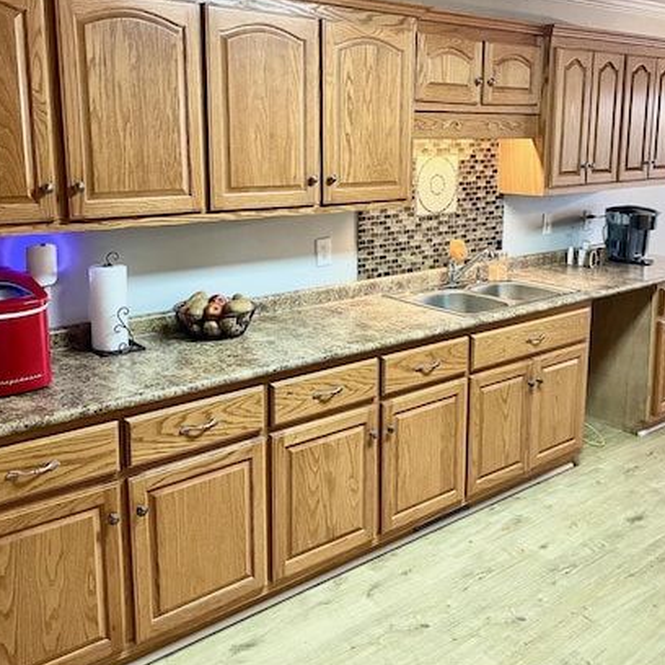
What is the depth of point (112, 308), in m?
2.516
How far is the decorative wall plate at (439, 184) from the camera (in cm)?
365.8
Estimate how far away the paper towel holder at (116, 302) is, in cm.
256.1
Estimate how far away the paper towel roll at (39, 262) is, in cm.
242.0
